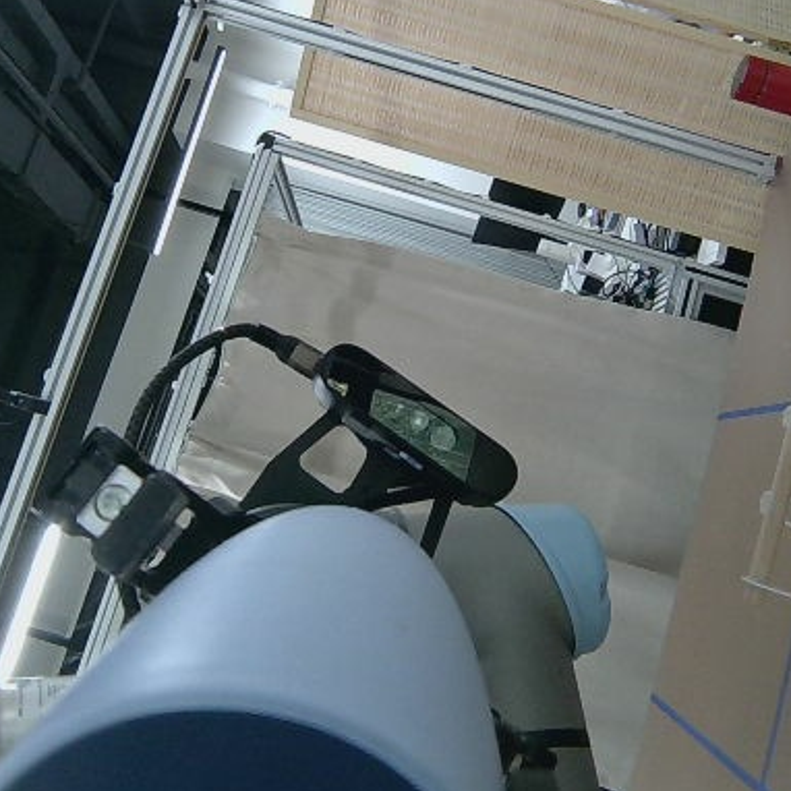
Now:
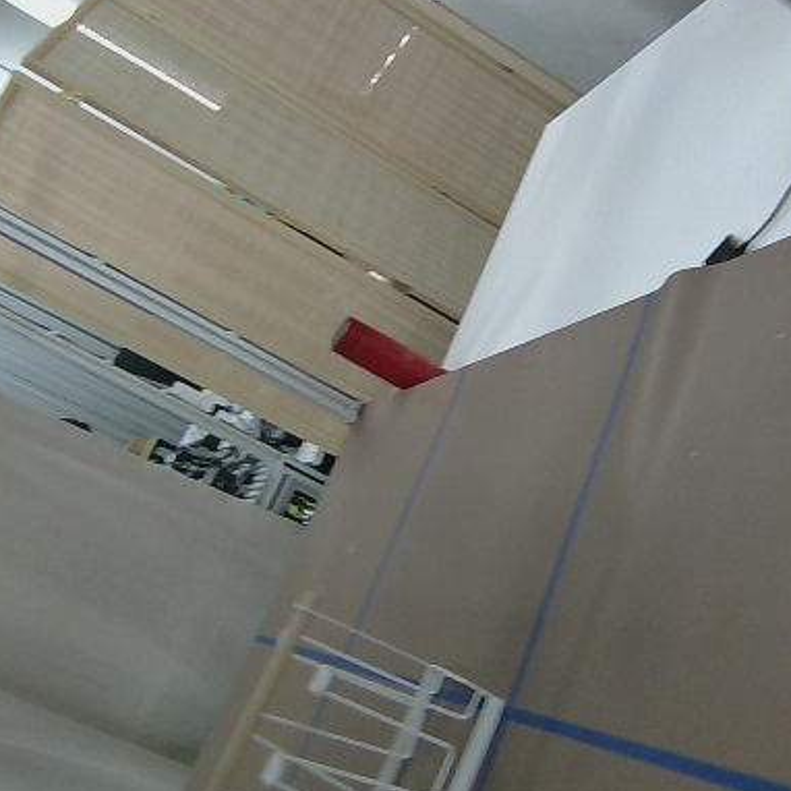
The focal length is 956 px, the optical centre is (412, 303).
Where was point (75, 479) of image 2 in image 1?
[480, 315]
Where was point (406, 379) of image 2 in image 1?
out of view
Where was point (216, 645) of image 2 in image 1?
[653, 454]
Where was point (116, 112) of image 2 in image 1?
out of view
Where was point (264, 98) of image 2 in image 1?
out of view
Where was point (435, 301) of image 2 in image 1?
out of view
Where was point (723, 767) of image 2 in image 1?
out of view
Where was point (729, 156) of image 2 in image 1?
out of view
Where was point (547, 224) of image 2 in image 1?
out of view
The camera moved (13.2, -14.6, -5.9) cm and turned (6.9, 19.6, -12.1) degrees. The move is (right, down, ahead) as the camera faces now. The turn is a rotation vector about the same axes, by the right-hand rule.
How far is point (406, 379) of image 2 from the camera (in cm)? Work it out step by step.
In image 1: out of view, so can't triangulate
Depth by eye ≈ 152.1 cm
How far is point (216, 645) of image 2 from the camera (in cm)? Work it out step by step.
In image 1: (653, 454)
Lens distortion: small
With the camera's turn undone = (653, 454) rotated by (-6.9, -19.6, 12.1) degrees = (275, 584)
Shift in y = 584 - 645 = -61 px
Pixels from centre = 584 - 303 = 281 px
Depth = (focal length × move down - pixels from centre × move ahead) / shift = (956 × (-14.6) - 281 × (-5.9)) / (-61) = (-13957.6 - (-1657.9)) / (-61) = -12299.7 / (-61) = 201.6 cm
